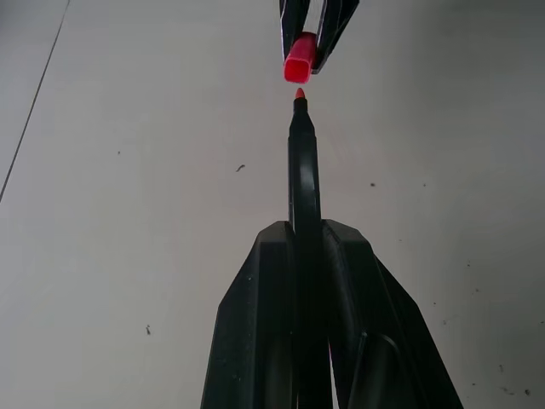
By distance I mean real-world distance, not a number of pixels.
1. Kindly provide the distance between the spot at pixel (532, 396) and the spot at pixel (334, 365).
3.6 inches
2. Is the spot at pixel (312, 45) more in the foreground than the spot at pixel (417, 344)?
nope
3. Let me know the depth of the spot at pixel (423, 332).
2.5 inches
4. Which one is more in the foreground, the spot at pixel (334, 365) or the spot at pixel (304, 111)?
the spot at pixel (334, 365)
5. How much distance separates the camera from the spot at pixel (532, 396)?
4.5 inches
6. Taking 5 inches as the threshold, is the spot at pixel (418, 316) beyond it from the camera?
nope
